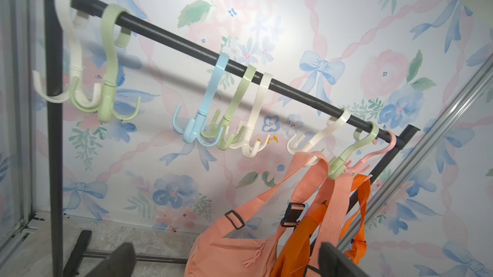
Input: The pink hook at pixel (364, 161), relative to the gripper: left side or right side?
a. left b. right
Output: b
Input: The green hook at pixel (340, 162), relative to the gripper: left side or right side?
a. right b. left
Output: a
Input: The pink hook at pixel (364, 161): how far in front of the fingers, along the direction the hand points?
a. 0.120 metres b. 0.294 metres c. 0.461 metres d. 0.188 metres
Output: b
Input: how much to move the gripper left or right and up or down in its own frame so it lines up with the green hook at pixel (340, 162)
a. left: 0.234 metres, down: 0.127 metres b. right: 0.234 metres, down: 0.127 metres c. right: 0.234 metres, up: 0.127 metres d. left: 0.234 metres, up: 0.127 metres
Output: b
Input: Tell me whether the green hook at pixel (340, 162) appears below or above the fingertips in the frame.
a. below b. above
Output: b
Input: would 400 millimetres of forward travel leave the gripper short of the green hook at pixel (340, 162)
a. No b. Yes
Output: a
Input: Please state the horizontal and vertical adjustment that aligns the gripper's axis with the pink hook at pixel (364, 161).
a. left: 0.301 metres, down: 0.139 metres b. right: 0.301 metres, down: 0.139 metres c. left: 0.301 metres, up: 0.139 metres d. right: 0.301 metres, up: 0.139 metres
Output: b
